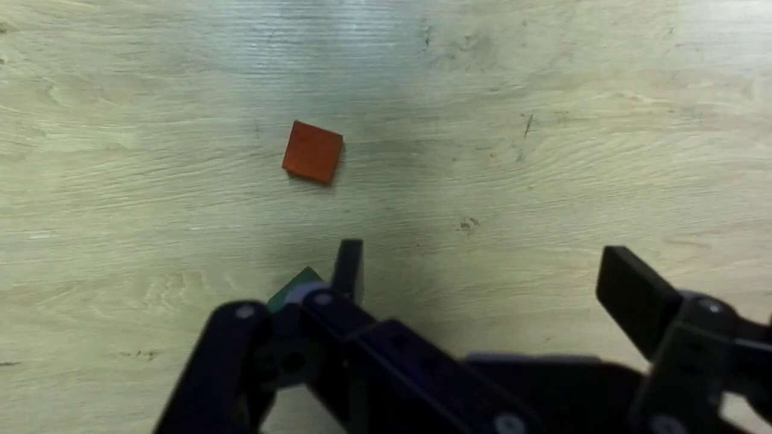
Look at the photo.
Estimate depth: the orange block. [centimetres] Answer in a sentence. The camera is 37.0 centimeters from the orange block.
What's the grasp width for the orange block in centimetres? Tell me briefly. Looks like 4.3 centimeters.
